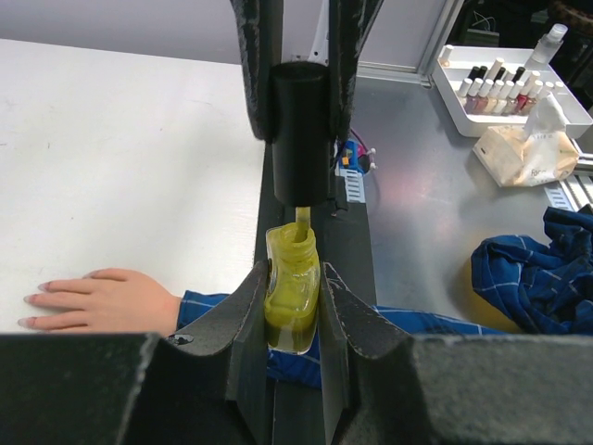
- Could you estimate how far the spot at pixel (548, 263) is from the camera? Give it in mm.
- 471 millimetres
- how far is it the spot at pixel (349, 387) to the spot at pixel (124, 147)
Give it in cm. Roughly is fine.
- 62 centimetres
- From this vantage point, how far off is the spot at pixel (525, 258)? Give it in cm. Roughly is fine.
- 48 centimetres
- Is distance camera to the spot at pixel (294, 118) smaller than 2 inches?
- No
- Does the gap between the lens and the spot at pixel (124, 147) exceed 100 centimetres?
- No
